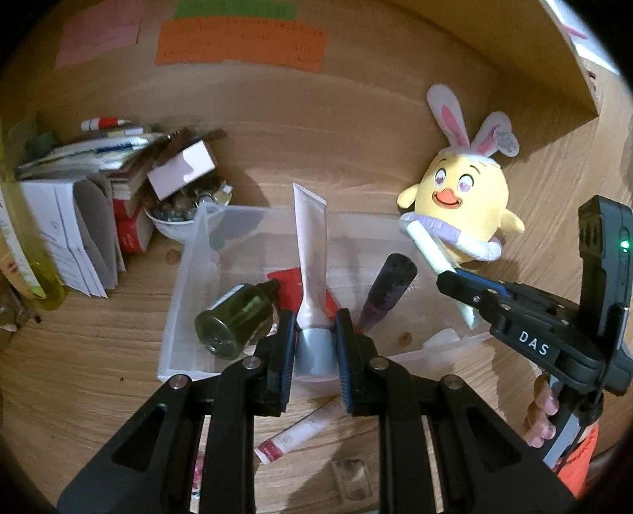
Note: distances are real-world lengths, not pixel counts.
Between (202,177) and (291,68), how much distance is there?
0.17m

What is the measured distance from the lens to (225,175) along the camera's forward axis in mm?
306

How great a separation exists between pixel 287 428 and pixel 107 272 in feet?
0.74

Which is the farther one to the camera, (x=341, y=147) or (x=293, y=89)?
(x=341, y=147)

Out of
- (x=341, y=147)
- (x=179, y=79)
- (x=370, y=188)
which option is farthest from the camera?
(x=370, y=188)

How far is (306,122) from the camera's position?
0.29 m

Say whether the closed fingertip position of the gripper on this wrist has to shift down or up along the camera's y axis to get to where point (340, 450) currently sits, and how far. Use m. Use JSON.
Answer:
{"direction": "down", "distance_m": 0.115}

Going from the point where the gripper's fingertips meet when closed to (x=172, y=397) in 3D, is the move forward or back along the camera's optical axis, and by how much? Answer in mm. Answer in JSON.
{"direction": "back", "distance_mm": 77}

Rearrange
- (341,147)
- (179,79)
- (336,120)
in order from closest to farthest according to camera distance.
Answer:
(179,79)
(336,120)
(341,147)

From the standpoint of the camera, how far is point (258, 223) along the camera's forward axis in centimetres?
22.8

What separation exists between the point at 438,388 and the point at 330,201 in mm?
345

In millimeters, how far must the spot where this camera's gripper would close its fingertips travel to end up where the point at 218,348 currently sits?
83

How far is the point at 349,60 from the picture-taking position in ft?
0.77

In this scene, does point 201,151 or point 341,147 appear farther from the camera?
point 341,147

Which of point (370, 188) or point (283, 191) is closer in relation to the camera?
point (283, 191)

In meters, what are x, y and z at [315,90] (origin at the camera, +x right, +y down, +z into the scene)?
(0.000, -0.210, 0.258)

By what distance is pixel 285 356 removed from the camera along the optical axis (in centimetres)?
8.1

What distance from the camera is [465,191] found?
0.28 m

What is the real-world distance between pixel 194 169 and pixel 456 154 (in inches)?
13.37

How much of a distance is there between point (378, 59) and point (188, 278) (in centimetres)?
33.8

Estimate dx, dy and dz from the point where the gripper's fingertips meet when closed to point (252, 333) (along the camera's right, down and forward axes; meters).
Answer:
(-0.047, 0.024, 0.039)

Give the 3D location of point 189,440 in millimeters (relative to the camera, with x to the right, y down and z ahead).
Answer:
(-35, 52, 46)

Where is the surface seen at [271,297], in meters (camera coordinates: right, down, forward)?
(-0.040, 0.038, 0.212)

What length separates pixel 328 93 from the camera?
0.868 feet

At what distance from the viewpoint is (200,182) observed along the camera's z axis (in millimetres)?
258

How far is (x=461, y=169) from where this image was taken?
28.0 cm

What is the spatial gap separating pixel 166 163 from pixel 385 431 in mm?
270
